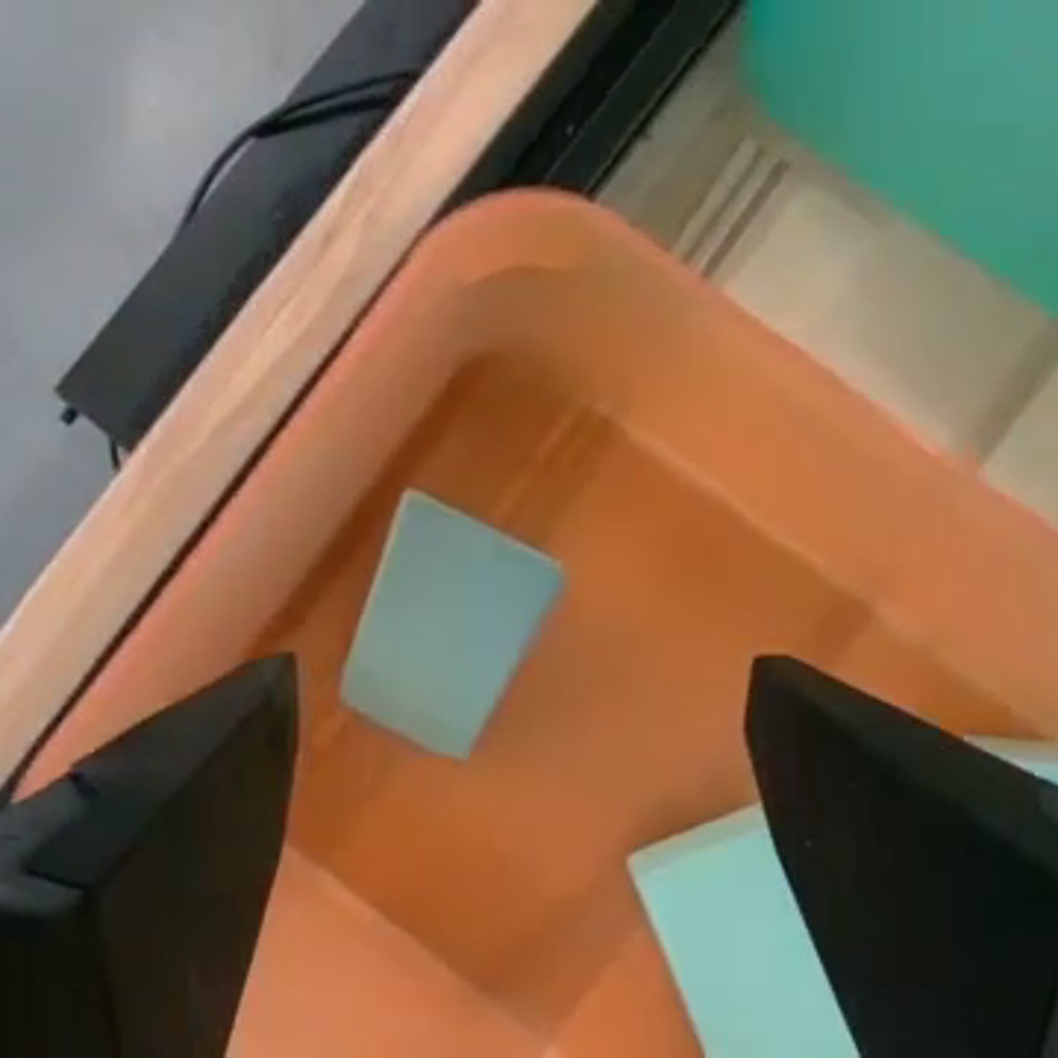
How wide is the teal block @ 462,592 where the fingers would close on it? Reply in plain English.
Side to side, the width of the teal block @ 462,592 is about 2.8 cm.
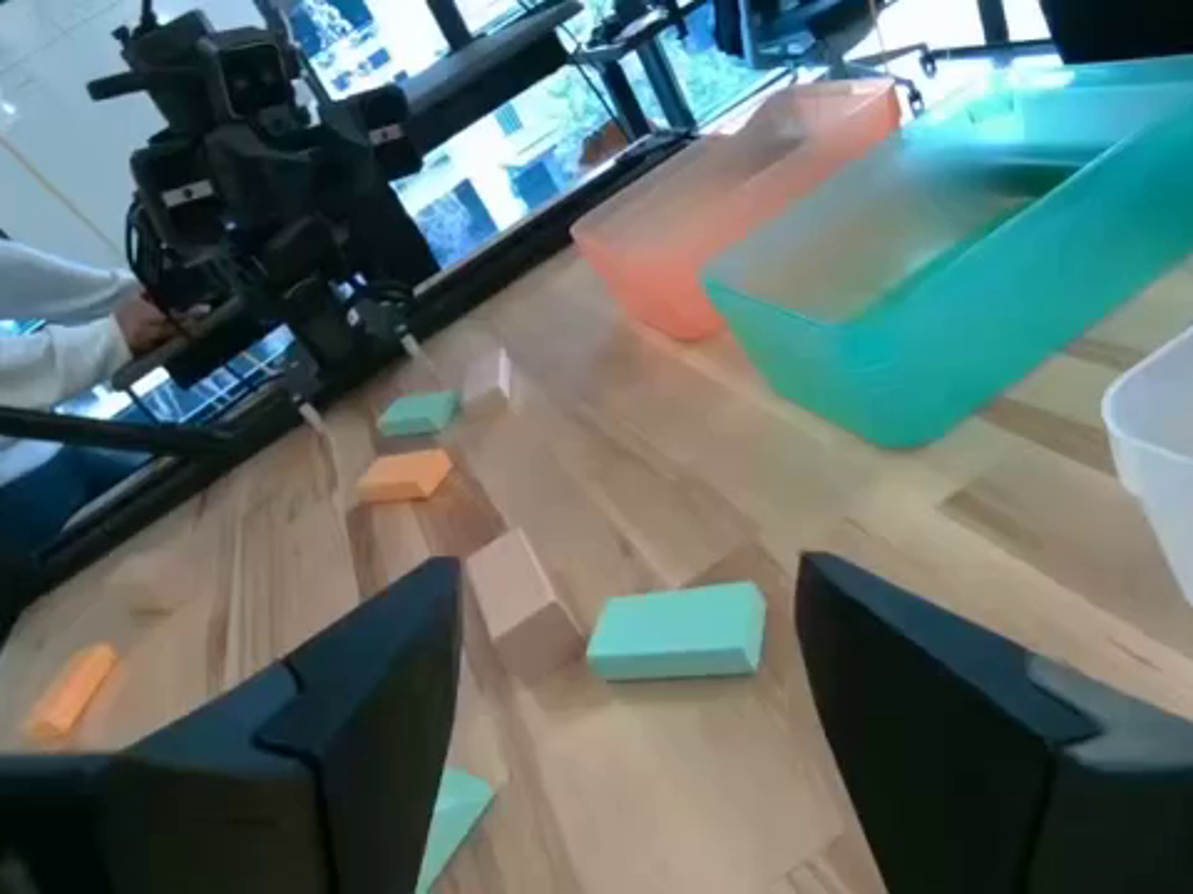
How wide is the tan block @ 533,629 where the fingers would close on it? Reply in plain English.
Side to side, the width of the tan block @ 533,629 is about 3.0 cm.
